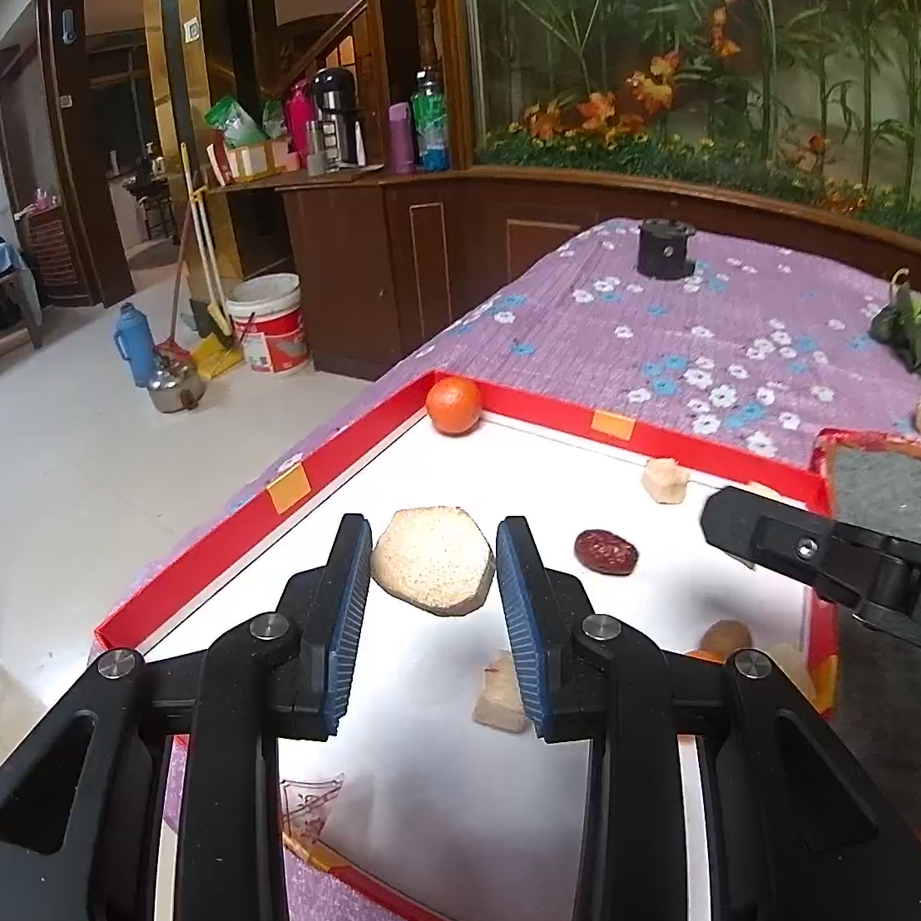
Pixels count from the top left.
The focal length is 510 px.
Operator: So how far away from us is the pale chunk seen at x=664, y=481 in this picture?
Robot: 25.3 cm
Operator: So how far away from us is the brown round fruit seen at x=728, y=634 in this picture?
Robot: 16.1 cm
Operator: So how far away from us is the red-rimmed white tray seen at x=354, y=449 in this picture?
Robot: 28.8 cm
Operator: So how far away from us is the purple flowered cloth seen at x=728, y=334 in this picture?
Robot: 42.1 cm
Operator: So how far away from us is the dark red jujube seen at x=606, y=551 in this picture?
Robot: 21.2 cm
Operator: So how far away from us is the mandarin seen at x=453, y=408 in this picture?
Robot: 30.8 cm
